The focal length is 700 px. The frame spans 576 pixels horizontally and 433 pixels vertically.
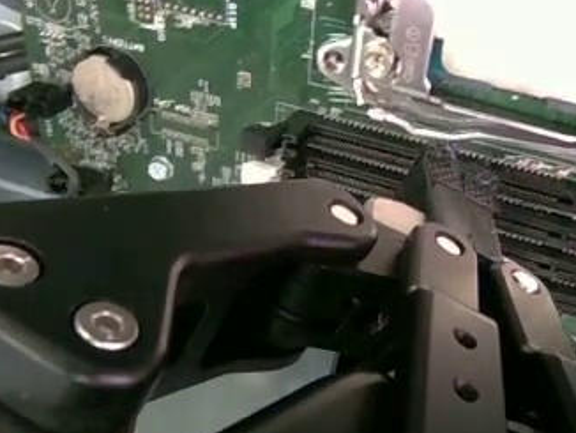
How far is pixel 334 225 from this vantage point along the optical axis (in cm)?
10.8

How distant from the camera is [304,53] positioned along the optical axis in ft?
0.598

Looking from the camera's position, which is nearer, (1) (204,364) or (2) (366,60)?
(1) (204,364)

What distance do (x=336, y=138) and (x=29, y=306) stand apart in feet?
0.405

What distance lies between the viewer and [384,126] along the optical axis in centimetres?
18.1

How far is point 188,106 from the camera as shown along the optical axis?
0.676 ft

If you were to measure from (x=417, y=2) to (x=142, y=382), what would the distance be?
4.52 inches

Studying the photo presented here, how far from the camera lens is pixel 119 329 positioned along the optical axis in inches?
2.93

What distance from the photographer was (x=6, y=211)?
84 mm

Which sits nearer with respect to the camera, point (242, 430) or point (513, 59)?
point (242, 430)

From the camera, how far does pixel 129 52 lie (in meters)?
0.205

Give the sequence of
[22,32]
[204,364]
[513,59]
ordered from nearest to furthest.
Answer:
[204,364]
[513,59]
[22,32]

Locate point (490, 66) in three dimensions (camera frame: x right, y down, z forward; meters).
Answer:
(0.046, -0.034, 0.155)

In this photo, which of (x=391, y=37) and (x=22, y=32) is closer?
(x=391, y=37)

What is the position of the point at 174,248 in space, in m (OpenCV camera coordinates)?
(-0.014, 0.004, 0.089)

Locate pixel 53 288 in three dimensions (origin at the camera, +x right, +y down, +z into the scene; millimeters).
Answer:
(-24, 8, 76)

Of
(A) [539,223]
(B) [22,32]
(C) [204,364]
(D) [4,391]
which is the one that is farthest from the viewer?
(B) [22,32]

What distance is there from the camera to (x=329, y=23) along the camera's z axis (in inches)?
6.89

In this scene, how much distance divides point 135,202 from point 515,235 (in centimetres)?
11.7

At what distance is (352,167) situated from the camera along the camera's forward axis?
0.189 metres

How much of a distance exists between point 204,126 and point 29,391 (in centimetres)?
14.3

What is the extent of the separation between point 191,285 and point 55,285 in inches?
0.72

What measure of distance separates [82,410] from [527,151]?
130 millimetres
